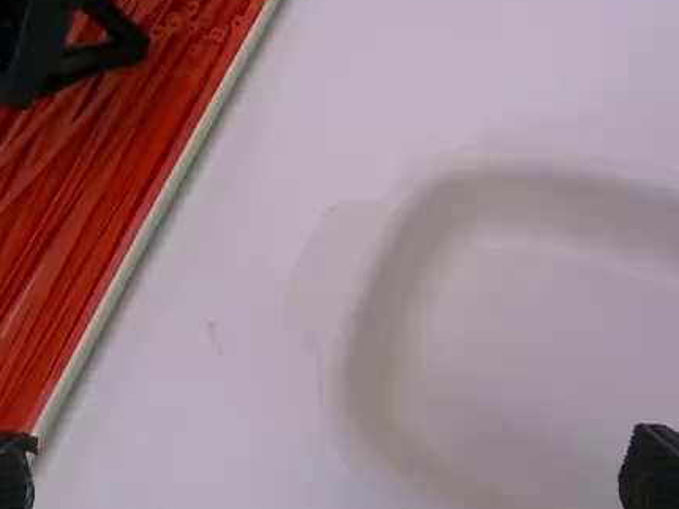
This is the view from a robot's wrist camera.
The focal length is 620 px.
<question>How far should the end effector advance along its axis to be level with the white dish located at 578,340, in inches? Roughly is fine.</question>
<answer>5 in.</answer>
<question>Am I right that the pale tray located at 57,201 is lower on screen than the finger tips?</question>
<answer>No.</answer>
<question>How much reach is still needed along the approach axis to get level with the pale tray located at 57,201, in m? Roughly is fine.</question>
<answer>0.23 m.</answer>
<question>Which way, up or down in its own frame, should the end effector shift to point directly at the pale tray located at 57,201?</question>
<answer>Down.</answer>
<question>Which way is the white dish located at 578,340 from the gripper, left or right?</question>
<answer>Right.</answer>
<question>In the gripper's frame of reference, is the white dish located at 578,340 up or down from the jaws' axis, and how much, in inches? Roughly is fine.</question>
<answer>Down: 3 in.</answer>
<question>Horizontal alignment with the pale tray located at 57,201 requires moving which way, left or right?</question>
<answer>Left.</answer>
